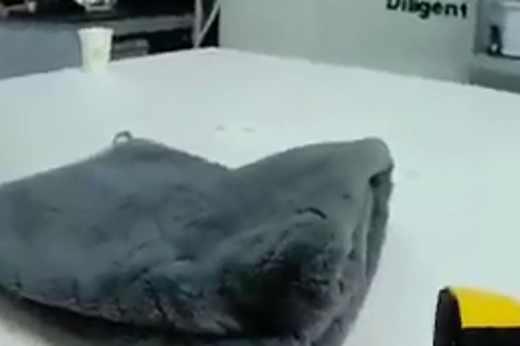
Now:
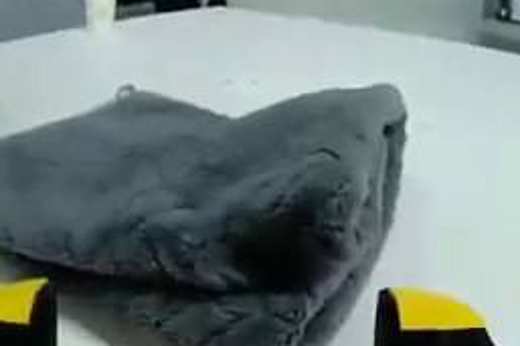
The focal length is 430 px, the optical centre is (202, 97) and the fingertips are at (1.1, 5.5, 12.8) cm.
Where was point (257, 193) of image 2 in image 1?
[250, 248]
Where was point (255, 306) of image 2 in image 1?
out of view
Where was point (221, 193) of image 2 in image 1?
[217, 246]
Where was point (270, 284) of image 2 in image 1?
[261, 330]
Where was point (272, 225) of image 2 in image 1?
[262, 280]
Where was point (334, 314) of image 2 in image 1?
out of view
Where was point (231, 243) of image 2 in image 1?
[228, 295]
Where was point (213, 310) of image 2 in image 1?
out of view
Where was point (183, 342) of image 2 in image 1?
out of view
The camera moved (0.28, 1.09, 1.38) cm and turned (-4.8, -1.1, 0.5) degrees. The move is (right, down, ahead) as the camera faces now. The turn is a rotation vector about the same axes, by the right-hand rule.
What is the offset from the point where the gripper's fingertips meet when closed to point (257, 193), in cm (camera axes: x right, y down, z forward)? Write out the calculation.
Same point in image 1: (250, 248)
Lens distortion: too large to triangulate
Depth ≈ 14.8 cm
Right of the camera = (x − centre x) × depth / focal length = (257 − 202) × 14.8 / 430 = 1.9 cm
Down from the camera = (y − centre y) × depth / focal length = (193 − 97) × 14.8 / 430 = 3.3 cm
Offset = (right, down, depth) − fingertips = (1.9, 3.3, 14.8) − (1.1, 5.5, 12.8) = (0.8, -2.2, 2.0) cm
Between the fingers? no
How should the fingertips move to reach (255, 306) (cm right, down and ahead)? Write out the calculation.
Same point in image 1: out of view, so can't triangulate
Depth ≈ 13.0 cm
Right of the camera ≈ 1.8 cm
Down from the camera ≈ 7.0 cm
Offset = (right, down, depth) − fingertips = (1.8, 7.0, 13.0) − (1.1, 5.5, 12.8) = (0.7, 1.5, 0.2) cm
Between the fingers? maybe
